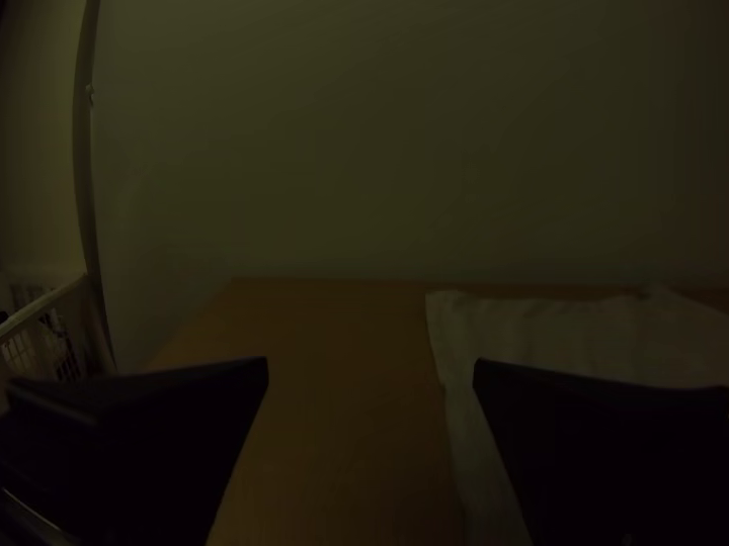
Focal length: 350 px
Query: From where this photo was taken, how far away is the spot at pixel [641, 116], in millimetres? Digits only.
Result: 475
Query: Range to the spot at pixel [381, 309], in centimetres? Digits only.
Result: 45.7
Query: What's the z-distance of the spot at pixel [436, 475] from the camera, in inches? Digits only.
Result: 8.1
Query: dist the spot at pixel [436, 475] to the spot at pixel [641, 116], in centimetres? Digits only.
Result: 72.2
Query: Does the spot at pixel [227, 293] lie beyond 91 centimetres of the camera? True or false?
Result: false
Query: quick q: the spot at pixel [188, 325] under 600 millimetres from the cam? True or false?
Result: true
